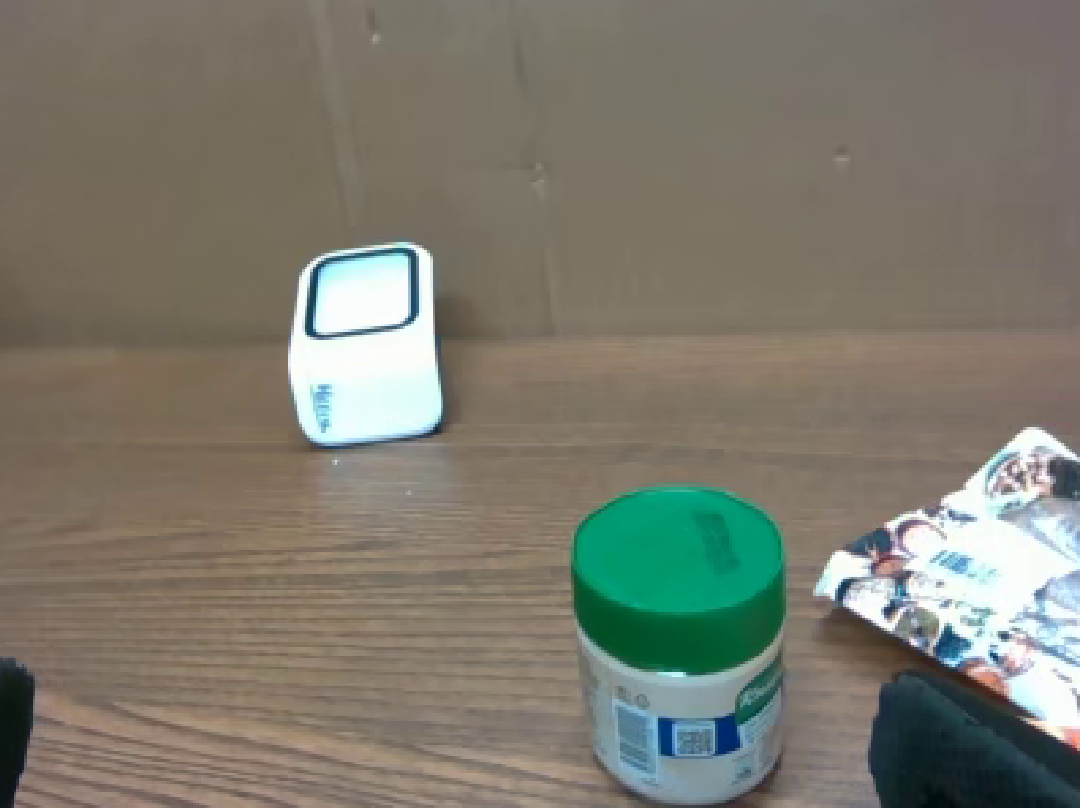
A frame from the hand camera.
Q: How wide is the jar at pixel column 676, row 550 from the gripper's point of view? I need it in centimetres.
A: I'd put it at 5.9 centimetres.
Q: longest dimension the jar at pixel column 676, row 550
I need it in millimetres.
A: 100 millimetres.
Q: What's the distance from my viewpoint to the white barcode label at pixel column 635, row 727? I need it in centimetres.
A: Looks like 27.3 centimetres.
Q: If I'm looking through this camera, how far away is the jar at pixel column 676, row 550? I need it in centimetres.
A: 27.4 centimetres from the camera.
